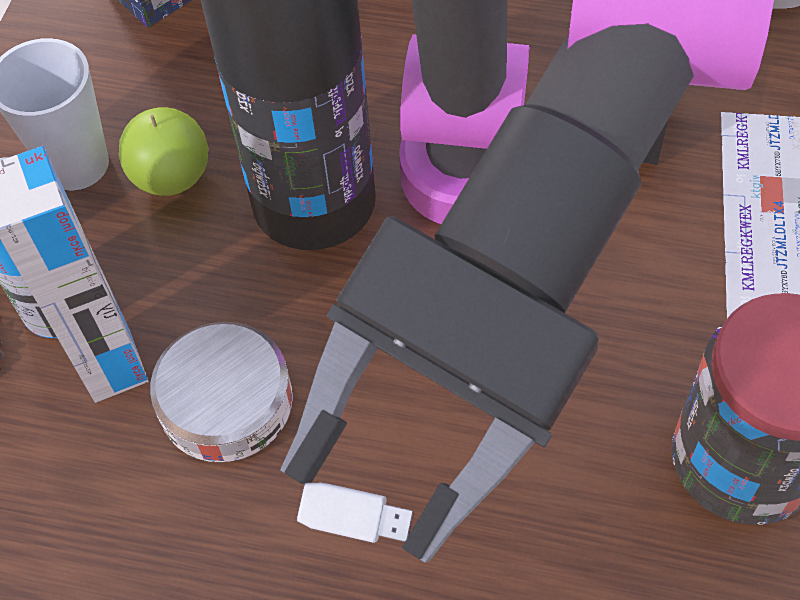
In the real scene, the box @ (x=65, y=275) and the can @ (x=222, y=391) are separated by 0.128 m, point to point.
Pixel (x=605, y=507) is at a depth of 0.721 m.
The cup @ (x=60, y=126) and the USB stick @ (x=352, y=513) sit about 0.430 m from each other.
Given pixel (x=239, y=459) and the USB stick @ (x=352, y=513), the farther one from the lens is pixel (x=239, y=459).
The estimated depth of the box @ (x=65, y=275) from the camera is 0.652 m.
